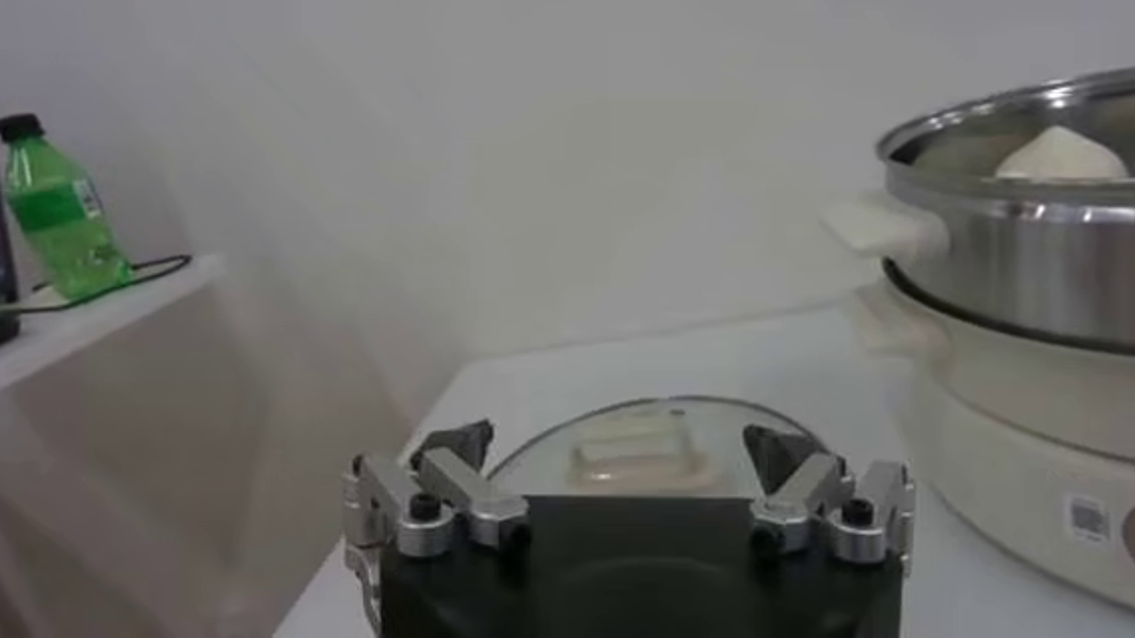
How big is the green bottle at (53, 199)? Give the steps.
Actual size ≈ 16.6 cm
Edges: (11, 116), (100, 292)
Size in the image = √((100 − 11)² + (292 − 116)²) = 197 px
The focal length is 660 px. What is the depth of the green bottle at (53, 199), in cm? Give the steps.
Depth = focal length × actual size / size in the image = 660 × 16.6 / 197 = 55.6 cm
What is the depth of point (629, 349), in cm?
72.3
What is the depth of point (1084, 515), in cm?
31.0
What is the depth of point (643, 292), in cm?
73.8
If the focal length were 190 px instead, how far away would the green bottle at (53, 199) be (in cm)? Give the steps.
Depth = focal length × actual size / size in the image = 190 × 16.6 / 197 = 16.0 cm
